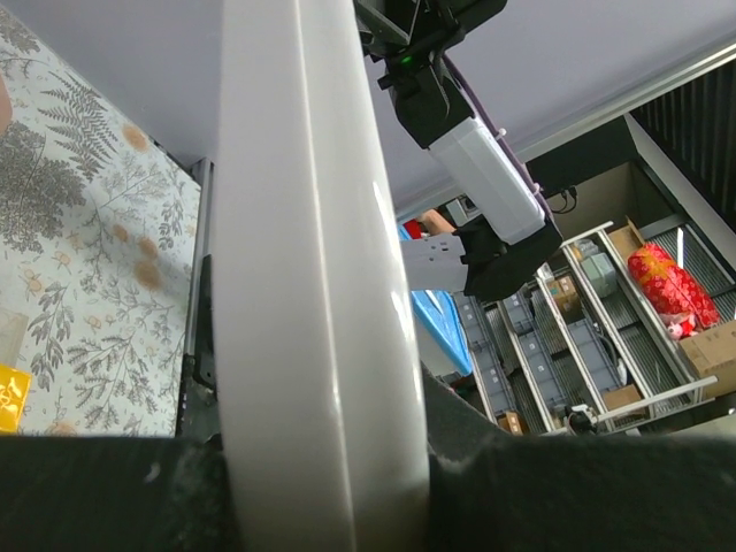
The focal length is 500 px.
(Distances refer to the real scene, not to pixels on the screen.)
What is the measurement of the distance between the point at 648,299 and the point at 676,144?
4.636 ft

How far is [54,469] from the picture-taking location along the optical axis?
0.032m

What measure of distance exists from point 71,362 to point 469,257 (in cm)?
42.1

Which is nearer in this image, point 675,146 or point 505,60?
point 505,60

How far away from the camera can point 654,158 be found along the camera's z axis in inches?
165.79

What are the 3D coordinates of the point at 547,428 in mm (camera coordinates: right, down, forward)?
(1400, 1185, 3787)

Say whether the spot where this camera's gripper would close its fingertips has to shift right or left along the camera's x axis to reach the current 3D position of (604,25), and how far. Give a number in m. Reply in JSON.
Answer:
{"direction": "right", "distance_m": 0.371}

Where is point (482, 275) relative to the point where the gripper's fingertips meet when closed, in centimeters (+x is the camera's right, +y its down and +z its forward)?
(13.5, -2.1, 43.3)

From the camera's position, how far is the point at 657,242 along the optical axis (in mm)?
4070

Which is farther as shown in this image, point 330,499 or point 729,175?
point 729,175

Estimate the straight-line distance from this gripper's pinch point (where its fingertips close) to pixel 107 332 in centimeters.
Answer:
42.8

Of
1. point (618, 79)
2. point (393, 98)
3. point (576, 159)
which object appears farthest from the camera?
point (576, 159)

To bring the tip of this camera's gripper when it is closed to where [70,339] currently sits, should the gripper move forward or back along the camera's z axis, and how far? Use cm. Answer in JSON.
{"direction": "forward", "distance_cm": 30.1}

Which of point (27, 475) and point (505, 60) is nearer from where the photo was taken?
point (27, 475)

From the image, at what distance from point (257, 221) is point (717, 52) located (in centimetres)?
102.5

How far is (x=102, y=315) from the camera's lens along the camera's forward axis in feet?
1.624

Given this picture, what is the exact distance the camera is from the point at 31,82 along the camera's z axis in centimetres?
54.9

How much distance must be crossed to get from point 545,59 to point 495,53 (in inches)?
3.63

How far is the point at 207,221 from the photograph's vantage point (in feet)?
2.441

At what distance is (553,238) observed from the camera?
0.551 meters

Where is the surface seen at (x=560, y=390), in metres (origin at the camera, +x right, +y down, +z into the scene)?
(1.555, 0.924, 3.935)

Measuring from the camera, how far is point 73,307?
1.530ft

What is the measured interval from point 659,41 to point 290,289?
3.203 feet

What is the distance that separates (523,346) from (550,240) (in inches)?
150.60

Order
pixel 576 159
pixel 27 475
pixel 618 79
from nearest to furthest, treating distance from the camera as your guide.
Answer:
pixel 27 475
pixel 618 79
pixel 576 159

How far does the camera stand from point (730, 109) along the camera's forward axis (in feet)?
11.190

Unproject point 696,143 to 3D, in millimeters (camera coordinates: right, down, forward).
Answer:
(2648, -1071, 3904)
